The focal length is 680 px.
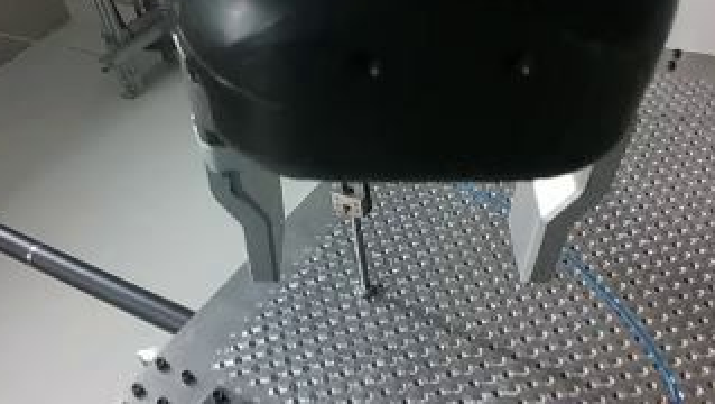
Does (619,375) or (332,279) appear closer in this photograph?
(619,375)

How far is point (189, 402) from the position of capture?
562mm

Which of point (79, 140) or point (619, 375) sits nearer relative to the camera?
point (619, 375)

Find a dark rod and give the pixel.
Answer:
[34, 254]

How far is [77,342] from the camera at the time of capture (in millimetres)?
1541

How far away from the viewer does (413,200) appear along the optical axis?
0.722m

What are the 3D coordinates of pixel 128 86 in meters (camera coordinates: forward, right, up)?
(2.304, -0.769, 0.388)

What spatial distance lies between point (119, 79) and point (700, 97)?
1927 mm

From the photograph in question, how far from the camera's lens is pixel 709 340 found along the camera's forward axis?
55.1 centimetres

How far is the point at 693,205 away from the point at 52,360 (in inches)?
53.49

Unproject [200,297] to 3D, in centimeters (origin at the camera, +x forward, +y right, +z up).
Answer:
(161.6, -37.5, -22.8)

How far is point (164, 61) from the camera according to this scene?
2.501m

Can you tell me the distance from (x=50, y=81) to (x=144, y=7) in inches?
19.28

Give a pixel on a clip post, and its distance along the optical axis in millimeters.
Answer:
[355,234], 582 millimeters

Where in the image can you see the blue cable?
(613, 301)

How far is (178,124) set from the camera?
7.180ft

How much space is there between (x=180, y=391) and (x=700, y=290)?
45.4 cm

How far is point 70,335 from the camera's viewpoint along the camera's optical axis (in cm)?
156.0

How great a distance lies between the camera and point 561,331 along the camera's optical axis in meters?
0.575

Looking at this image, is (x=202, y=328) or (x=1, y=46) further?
(x=1, y=46)
